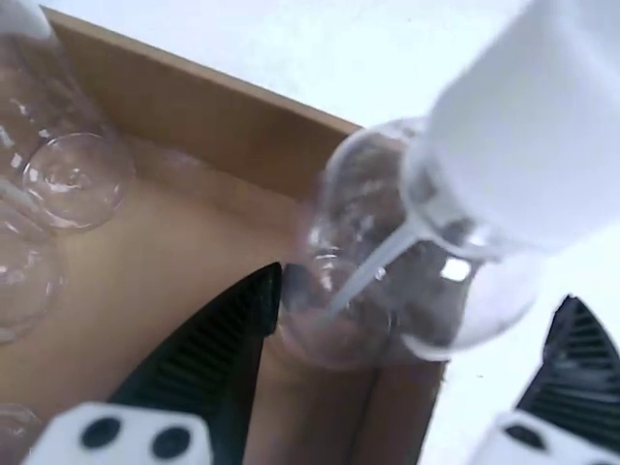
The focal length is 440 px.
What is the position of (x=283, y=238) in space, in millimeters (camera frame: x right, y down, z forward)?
(-14, 2, 169)

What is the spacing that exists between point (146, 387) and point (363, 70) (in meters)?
0.166

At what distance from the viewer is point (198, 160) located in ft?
0.573

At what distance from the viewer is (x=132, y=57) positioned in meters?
0.130

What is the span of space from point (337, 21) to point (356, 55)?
0.072 ft

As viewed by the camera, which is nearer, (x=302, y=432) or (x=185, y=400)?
(x=185, y=400)

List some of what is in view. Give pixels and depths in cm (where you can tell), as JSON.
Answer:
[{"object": "box", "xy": [195, 108], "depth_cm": 14.2}, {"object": "capped bottle", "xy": [354, 233]}]

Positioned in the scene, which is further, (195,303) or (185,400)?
(195,303)

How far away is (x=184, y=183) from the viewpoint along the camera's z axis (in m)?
0.173

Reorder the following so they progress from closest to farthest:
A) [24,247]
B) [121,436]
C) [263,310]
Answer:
[121,436]
[263,310]
[24,247]

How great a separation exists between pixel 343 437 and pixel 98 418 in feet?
0.302

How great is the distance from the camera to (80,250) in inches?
6.34

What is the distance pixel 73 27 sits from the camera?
0.126 m

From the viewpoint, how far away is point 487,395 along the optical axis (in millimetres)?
153

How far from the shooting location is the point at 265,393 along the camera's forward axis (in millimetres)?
148

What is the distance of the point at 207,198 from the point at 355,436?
10.2 centimetres

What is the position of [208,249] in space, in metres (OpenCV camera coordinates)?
(-0.042, 0.006, 0.165)

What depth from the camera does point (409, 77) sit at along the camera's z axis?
20.2 centimetres
